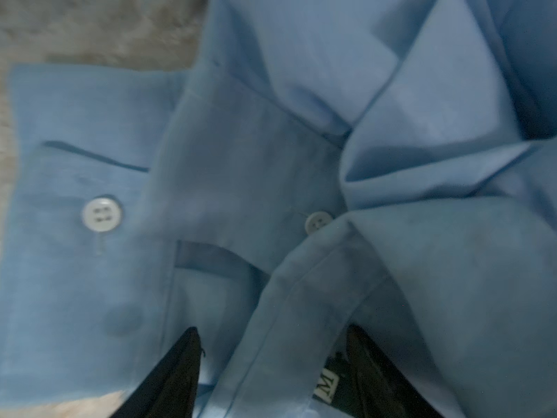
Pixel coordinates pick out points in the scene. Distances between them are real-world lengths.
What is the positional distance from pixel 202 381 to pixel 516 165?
0.429 feet

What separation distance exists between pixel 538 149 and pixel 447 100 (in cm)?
2.9

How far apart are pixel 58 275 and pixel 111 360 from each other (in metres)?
0.04

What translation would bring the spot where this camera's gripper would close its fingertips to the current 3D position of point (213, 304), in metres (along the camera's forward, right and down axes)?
(0.001, -0.023, -0.012)

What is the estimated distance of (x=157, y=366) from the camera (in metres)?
0.07

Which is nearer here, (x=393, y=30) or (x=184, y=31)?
(x=393, y=30)

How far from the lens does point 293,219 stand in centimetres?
9.6

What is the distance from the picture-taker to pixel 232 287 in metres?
0.10

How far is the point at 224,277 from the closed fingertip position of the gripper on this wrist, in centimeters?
3.0

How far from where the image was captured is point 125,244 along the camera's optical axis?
0.292 ft

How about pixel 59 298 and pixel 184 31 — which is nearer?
pixel 59 298

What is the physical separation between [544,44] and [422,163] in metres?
0.05

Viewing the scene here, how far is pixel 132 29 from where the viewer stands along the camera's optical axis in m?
0.10

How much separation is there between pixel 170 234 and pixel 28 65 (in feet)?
0.27

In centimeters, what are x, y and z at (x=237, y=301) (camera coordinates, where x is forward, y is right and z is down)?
(9.9, -1.7, 3.6)

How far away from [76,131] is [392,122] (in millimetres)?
113

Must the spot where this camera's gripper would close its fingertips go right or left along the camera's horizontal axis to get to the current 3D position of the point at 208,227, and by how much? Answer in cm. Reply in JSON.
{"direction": "left", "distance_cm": 2.4}

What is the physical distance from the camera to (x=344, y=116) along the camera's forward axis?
78mm

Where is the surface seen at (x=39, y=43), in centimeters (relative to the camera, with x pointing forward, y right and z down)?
(8.9, -9.5, -6.1)

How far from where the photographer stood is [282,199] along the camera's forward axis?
0.309ft

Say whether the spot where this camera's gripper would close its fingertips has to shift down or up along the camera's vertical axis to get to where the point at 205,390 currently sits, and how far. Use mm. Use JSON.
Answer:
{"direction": "down", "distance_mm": 18}

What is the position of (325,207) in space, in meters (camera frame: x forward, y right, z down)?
(0.096, 0.019, -0.001)

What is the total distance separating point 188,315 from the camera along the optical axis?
9.4 cm

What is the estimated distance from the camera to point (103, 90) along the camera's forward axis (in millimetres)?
88
